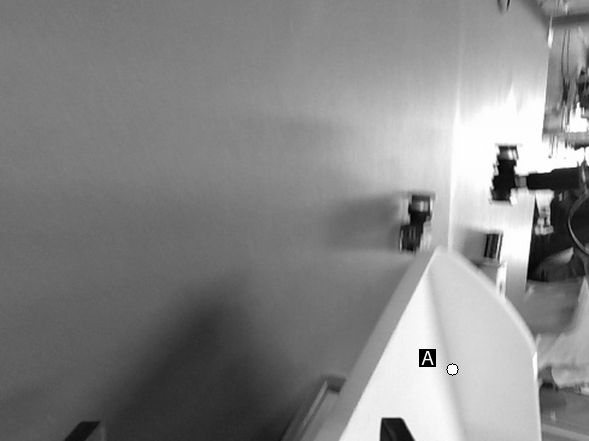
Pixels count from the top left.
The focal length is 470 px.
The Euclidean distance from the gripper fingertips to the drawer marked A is 26 centimeters.
